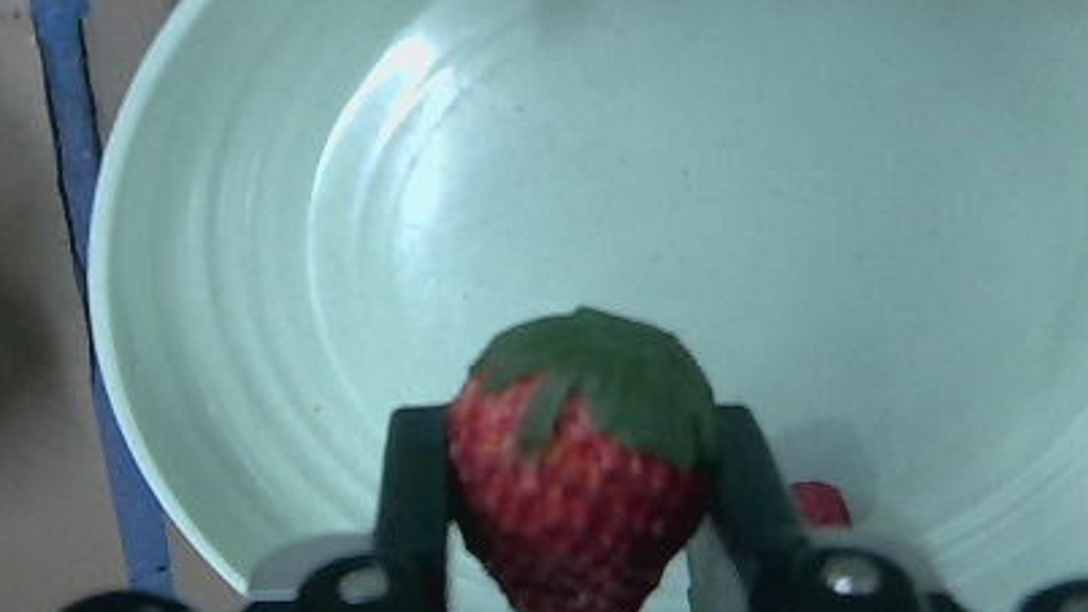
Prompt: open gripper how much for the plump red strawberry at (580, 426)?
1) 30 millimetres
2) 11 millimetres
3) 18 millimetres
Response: 1

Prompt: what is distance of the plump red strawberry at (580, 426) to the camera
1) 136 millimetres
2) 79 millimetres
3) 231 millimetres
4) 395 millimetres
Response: 1

